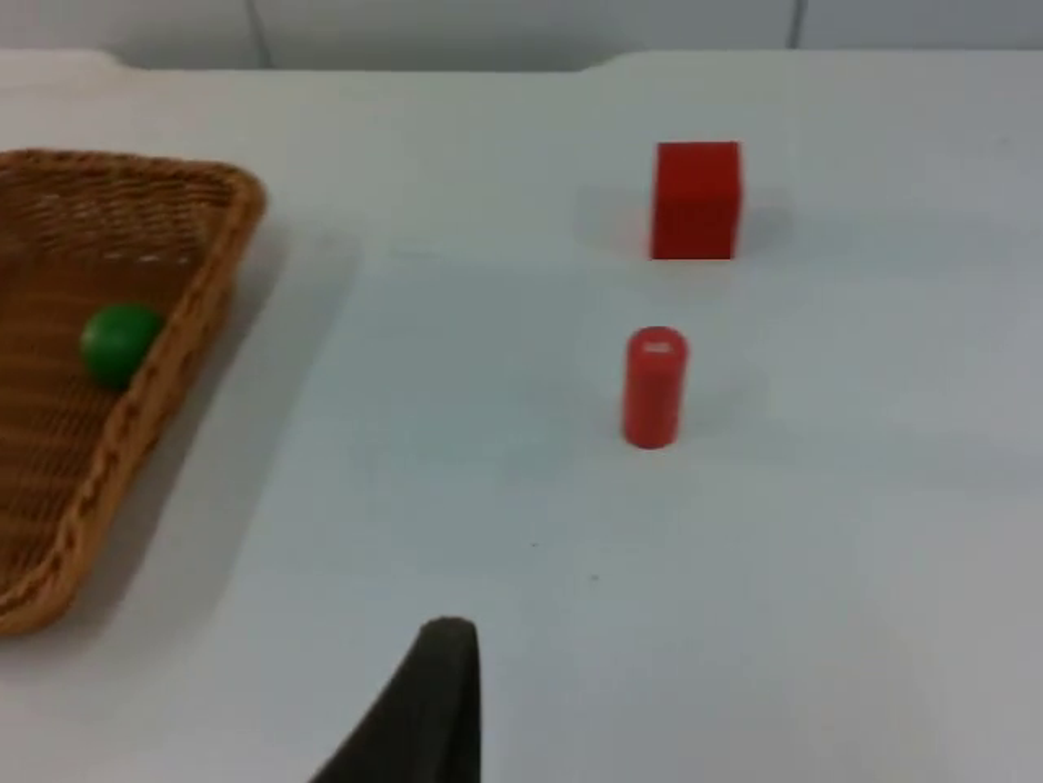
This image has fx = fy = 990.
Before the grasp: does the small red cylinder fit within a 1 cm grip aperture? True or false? False
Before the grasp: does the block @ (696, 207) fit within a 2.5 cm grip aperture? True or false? False
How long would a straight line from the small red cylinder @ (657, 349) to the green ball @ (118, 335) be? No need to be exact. 27 cm
